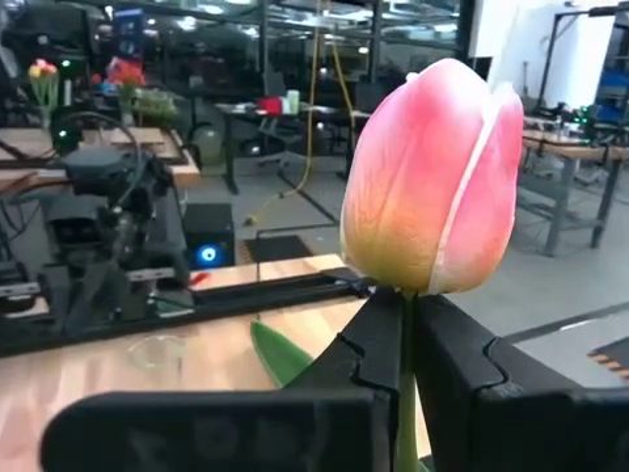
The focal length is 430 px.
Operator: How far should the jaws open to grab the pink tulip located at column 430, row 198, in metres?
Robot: Around 0.038 metres across.
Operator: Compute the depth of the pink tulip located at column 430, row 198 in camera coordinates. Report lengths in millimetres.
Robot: Somewhere near 92 millimetres.
